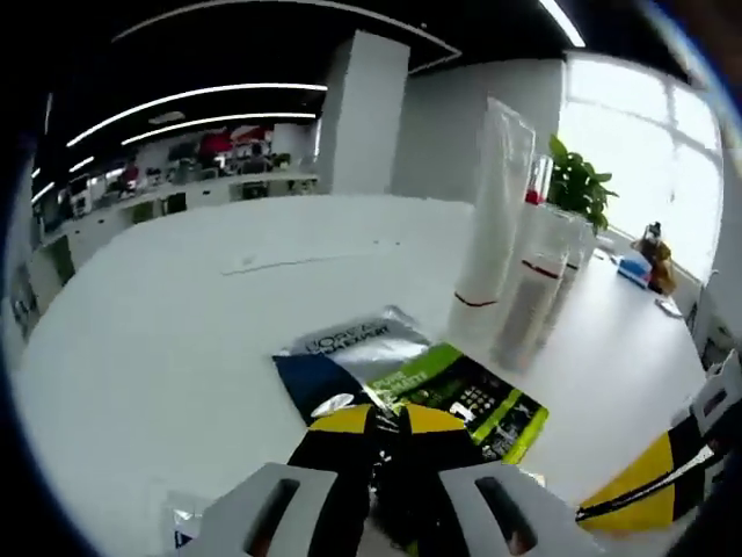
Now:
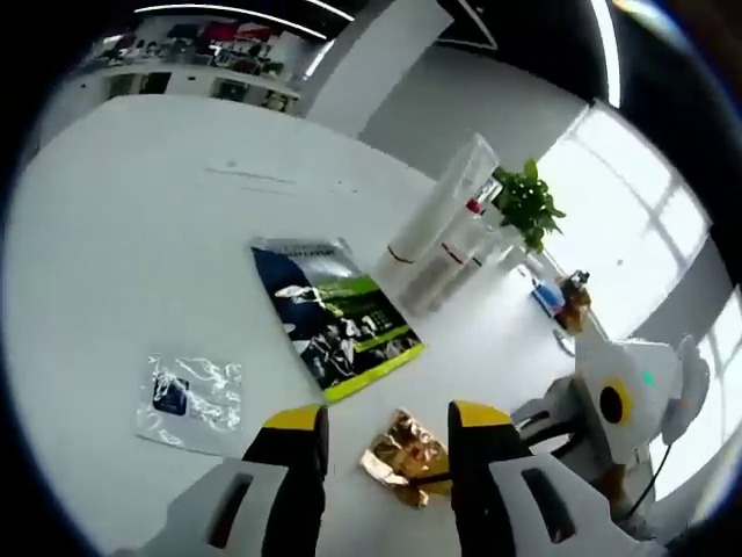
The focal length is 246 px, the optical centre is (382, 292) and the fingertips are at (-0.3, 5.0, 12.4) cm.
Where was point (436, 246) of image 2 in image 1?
[515, 268]
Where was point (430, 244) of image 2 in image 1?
[506, 268]
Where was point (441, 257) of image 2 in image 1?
[527, 279]
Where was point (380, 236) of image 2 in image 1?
[442, 283]
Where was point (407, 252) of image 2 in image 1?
[482, 291]
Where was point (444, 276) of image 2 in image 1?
[543, 302]
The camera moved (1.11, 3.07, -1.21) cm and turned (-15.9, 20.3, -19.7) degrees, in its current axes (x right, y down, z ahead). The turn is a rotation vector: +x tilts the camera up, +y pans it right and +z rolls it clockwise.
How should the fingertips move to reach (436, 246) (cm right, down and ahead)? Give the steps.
In image 1: (515, 268)
Lens distortion: too large to triangulate
Estimated depth ~ 24.0 cm
Right of the camera ~ 5.5 cm
Down from the camera ~ -4.6 cm
From the fingertips = (right, down, depth) - fingertips = (5.5, -4.6, 24.0) - (-0.3, 5.0, 12.4) = (5.8, -9.6, 11.6) cm
Is that point where the fingertips would close? no
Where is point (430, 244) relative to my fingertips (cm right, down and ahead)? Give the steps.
In image 1: (506, 268)
Lens distortion: too large to triangulate
Estimated depth ~ 25.2 cm
Right of the camera ~ 5.1 cm
Down from the camera ~ -5.0 cm
From the fingertips = (right, down, depth) - fingertips = (5.1, -5.0, 25.2) - (-0.3, 5.0, 12.4) = (5.4, -10.0, 12.8) cm
Is that point where the fingertips would close? no
